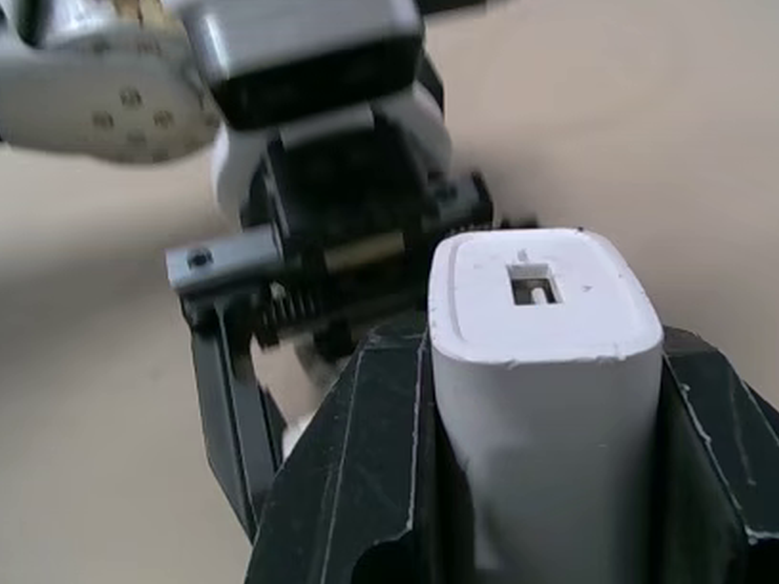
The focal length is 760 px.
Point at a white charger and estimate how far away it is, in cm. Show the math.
Pixel: (547, 334)
Edges: (459, 464), (649, 461)
Span in the image = √((649 − 459)² + (464 − 461)²) = 190 px
Physical span ≈ 1.8 cm
Distance = focal length × physical span / span in the image = 760 × 1.8 / 190 = 7.2 cm
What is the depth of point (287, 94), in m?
0.157
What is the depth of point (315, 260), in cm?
16.7
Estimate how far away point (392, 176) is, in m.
0.181
